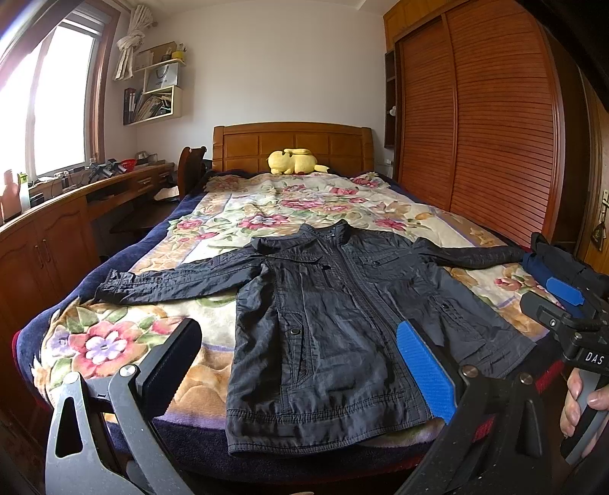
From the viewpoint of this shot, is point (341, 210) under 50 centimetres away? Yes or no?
No
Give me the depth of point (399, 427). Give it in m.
0.194 metres
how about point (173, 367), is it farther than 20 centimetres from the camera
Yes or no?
No
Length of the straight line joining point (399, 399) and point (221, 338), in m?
0.288 metres
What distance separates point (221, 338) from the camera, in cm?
36.3 centimetres
